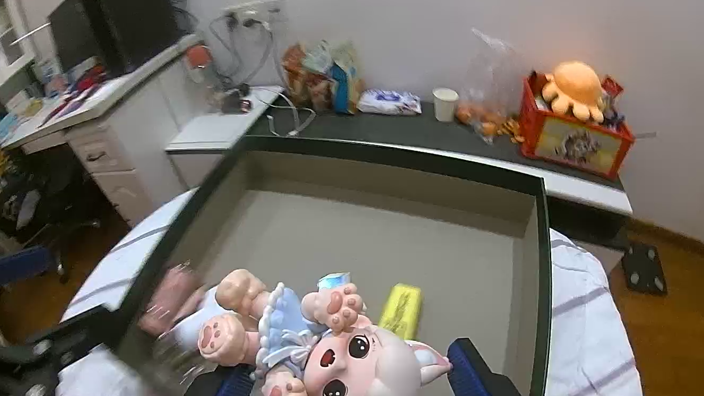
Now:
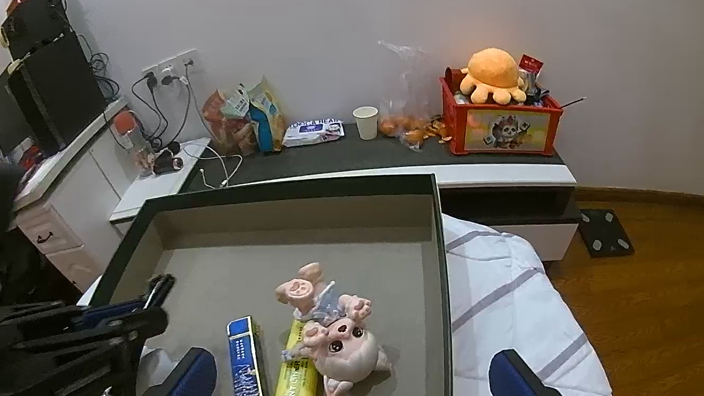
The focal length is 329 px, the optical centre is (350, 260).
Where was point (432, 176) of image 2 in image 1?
[542, 180]
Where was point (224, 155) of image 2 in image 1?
[297, 107]
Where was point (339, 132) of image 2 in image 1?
[416, 109]
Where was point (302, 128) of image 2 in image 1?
[379, 96]
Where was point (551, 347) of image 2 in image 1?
[607, 362]
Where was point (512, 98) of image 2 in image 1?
[590, 116]
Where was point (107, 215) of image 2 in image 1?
[164, 144]
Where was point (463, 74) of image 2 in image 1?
[547, 80]
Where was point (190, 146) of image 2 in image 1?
[261, 91]
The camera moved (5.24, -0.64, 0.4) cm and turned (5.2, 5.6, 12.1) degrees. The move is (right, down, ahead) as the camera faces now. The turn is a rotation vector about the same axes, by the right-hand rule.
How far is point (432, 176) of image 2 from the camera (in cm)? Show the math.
Same point in image 1: (542, 180)
Lens distortion: too large to triangulate
Estimated depth: about 23.7 cm
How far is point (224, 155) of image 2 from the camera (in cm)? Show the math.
Same point in image 1: (297, 107)
Lens distortion: too large to triangulate
Estimated depth: about 103.8 cm
